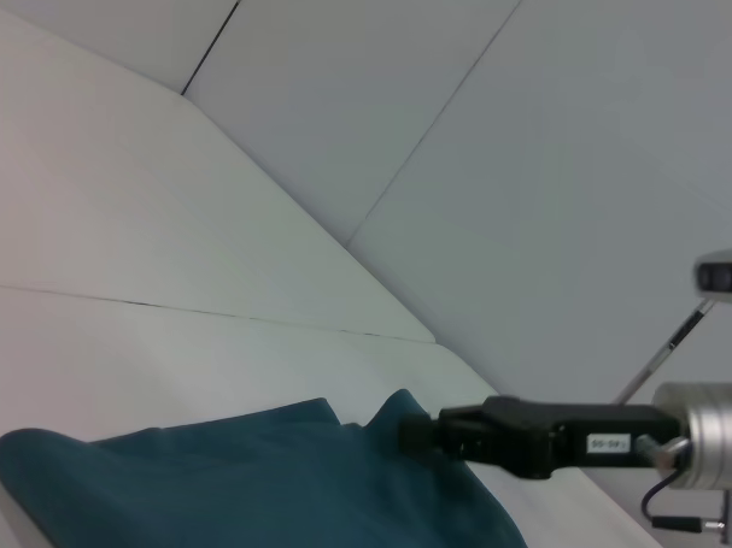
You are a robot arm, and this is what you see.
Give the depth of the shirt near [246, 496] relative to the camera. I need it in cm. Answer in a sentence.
From the viewpoint of this photo, the shirt near [246, 496] is 36.1 cm away.
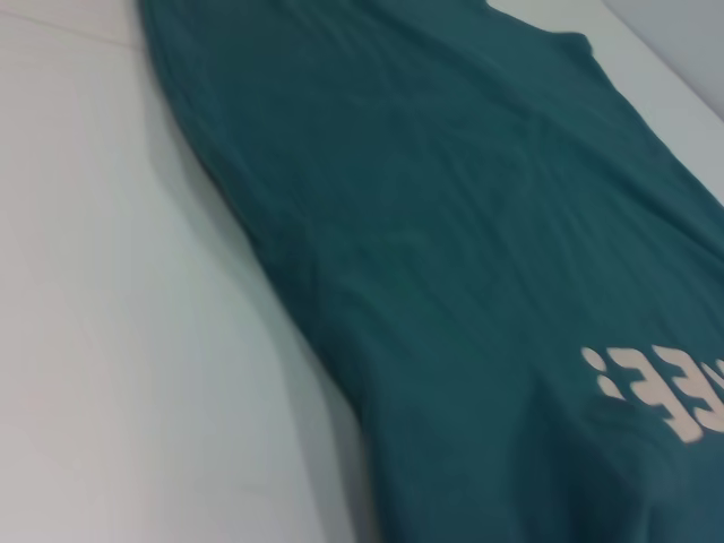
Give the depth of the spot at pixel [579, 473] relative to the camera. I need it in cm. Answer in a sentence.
From the viewpoint of this photo, the spot at pixel [579, 473] is 24.4 cm away.
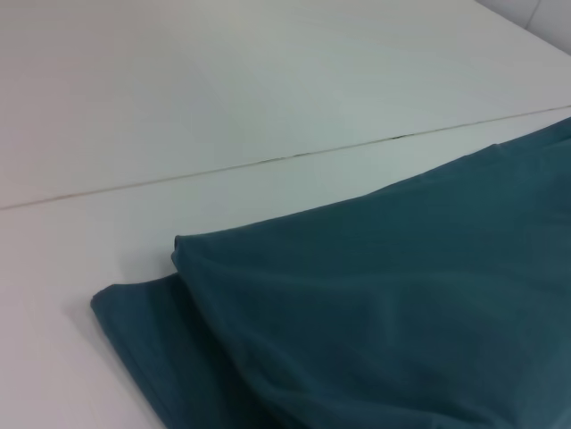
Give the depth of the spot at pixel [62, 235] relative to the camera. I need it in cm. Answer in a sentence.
From the viewpoint of this photo, the spot at pixel [62, 235] is 29.7 cm away.
